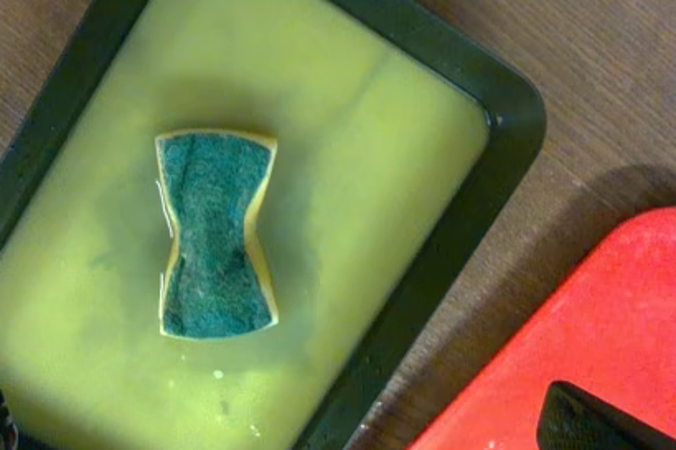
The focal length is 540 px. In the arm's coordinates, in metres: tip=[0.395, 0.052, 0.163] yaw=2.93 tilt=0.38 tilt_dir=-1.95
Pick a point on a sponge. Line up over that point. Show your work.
Sponge: at (215, 160)
Going straight down, the gripper lands at: (257, 274)
Error right in the image ≈ -0.018 m
Error up in the image ≈ 0.050 m
Image right, in the arm's axes = (cos(yaw), sin(yaw)) = (cos(2.93), sin(2.93)) = (-0.978, 0.210)
Image up, in the arm's axes = (-sin(yaw), cos(yaw)) = (-0.210, -0.978)
Move = error right × image right + error up × image up = -0.018 × (-0.978, 0.210) + 0.050 × (-0.210, -0.978) = (0.007, -0.053) m
New position = tip + move = (0.395, 0.052) + (0.007, -0.053) = (0.402, -0.001) m
Distance to move = √(0.007² + (-0.053)²) = 0.053 m
Lined up to begin with (within 0.02 m)? 0.053 ≥ 0.02, so no
